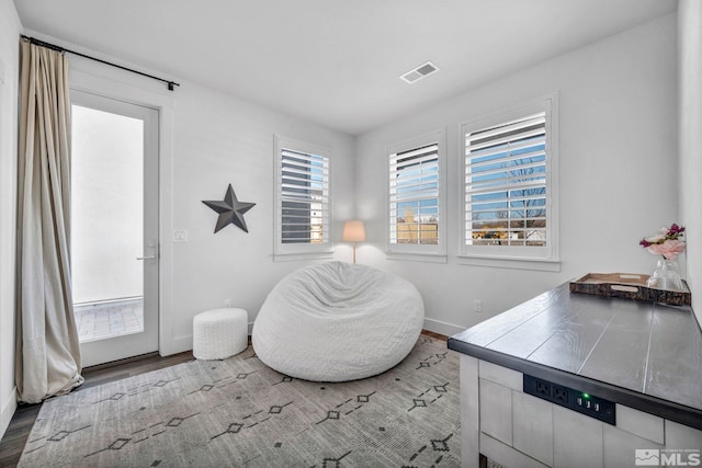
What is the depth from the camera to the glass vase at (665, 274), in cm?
156.4
